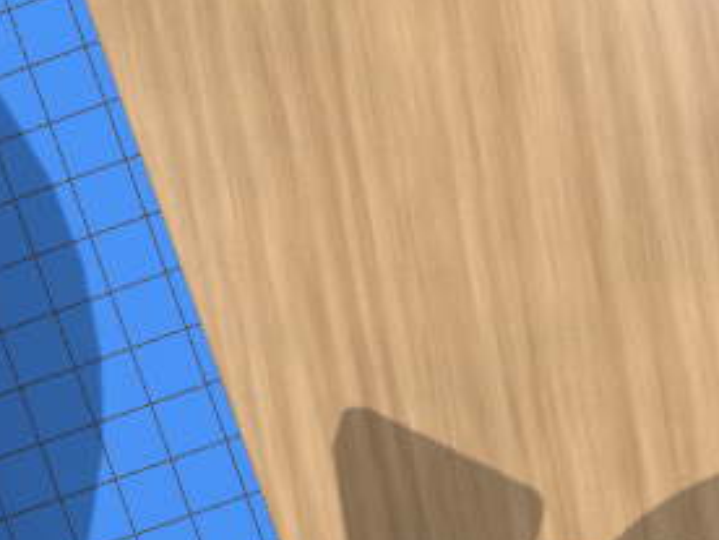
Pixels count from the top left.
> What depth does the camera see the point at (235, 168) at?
Approximately 0.190 m.
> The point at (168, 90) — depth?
About 0.190 m.
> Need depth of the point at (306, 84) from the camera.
It's 0.191 m away.
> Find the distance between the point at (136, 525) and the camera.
Looks like 0.188 m.
